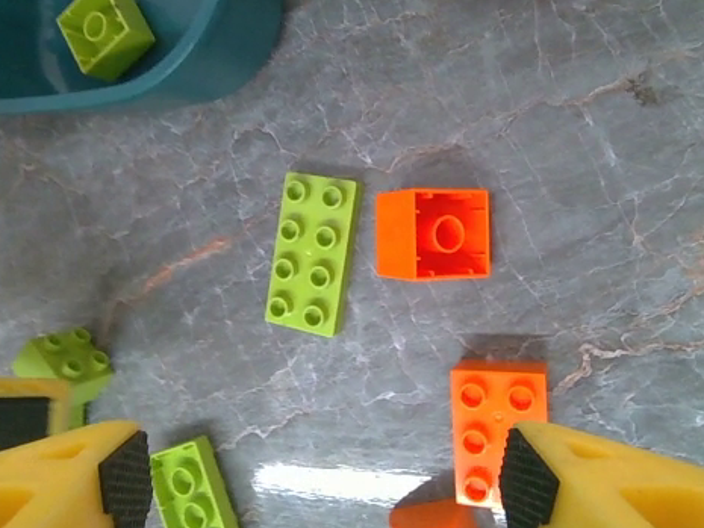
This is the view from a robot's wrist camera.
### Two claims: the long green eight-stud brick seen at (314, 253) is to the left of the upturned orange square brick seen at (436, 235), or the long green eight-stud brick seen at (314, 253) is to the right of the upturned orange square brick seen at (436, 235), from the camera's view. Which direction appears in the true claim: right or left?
left

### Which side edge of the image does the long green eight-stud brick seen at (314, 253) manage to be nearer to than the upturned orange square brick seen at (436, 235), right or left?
left

